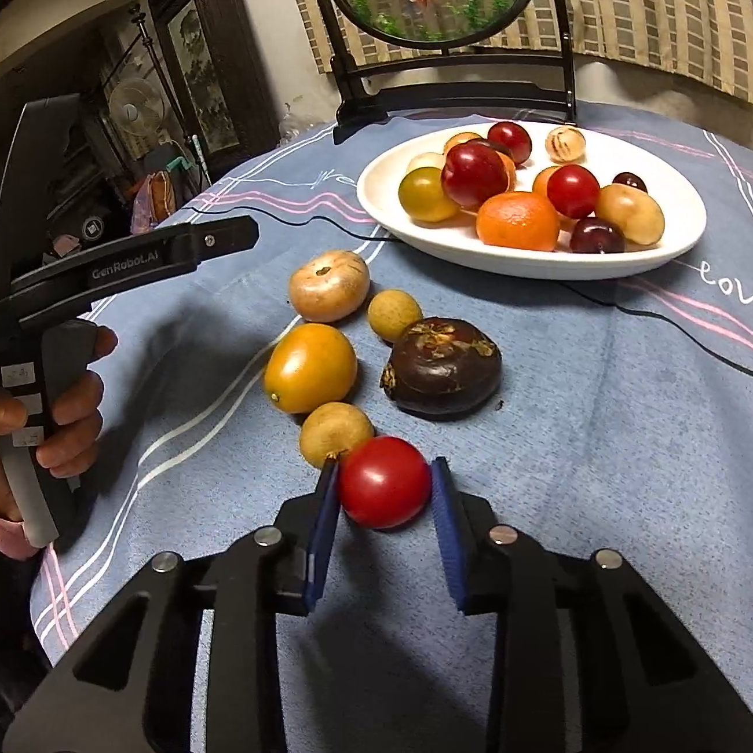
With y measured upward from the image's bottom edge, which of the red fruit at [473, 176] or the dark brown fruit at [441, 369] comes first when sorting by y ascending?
the dark brown fruit
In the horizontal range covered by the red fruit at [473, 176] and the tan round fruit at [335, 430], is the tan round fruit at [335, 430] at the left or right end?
left
